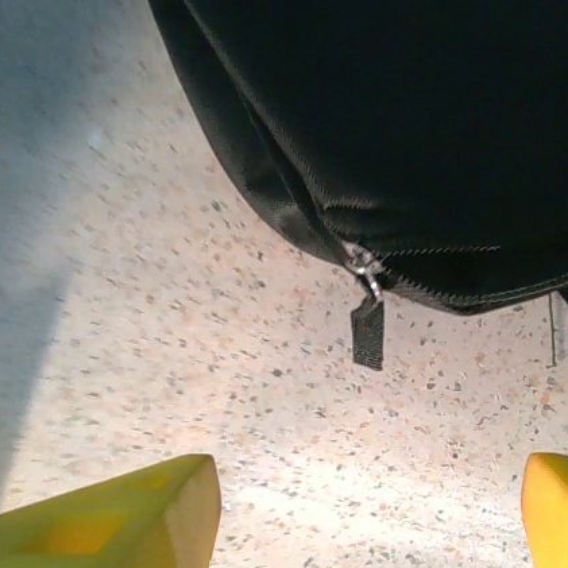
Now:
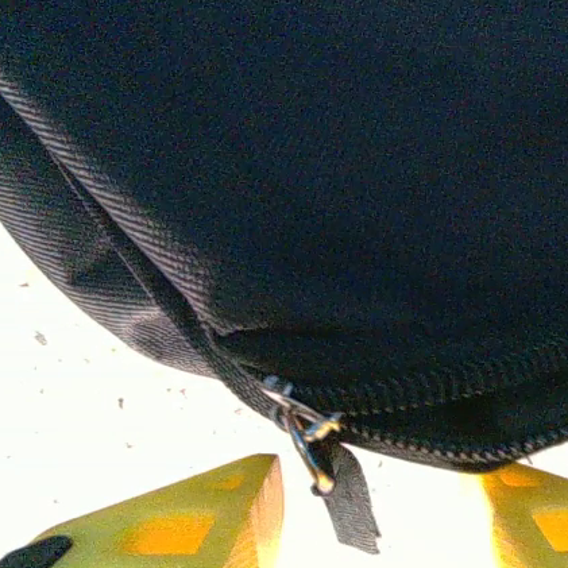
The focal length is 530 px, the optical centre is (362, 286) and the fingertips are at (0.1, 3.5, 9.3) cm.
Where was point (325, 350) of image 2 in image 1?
[383, 220]
